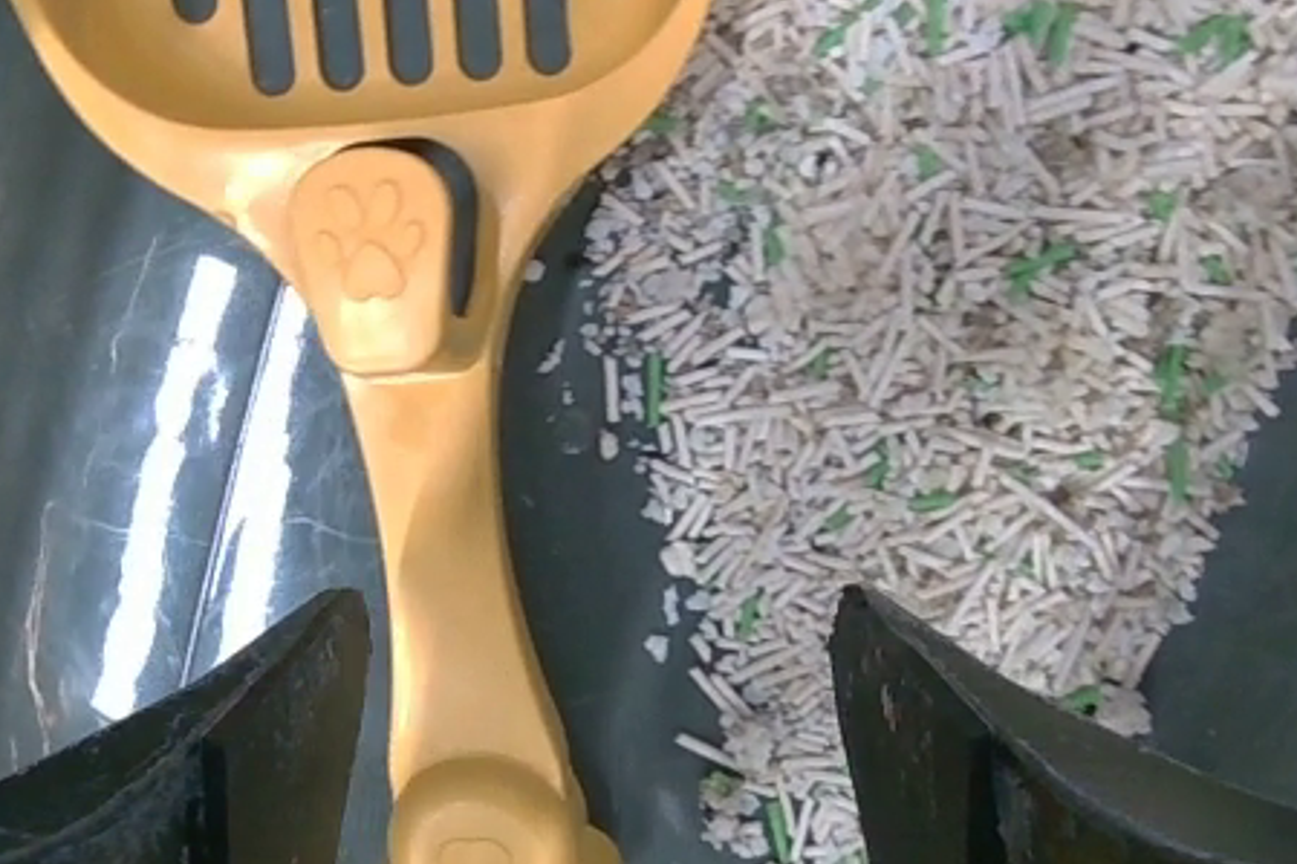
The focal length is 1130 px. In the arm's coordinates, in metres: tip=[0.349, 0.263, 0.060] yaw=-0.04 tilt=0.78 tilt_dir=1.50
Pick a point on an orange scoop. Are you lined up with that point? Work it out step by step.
Orange scoop: pixel (431, 507)
Where the gripper would land if lowered straight down: (588, 562)
Gap right in the image ≈ -0.024 m
Gap up in the image ≈ 0.013 m
Image right, in the arm's axes = (cos(yaw), sin(yaw)) = (cos(-0.04), sin(-0.04)) = (0.999, -0.040)
Image up, in the arm's axes = (-sin(yaw), cos(yaw)) = (0.040, 0.999)
Move = gap right * image right + gap up * image up = -0.024 * (0.999, -0.040) + 0.013 * (0.040, 0.999) = (-0.023, 0.014) m
Target = tip + move = (0.349, 0.263) + (-0.023, 0.014) = (0.326, 0.277) m
Distance to move = sqrt((-0.023)^2 + 0.014^2) = 0.027 m
Lined up (within 0.02 m)? 0.027 >= 0.02, so no
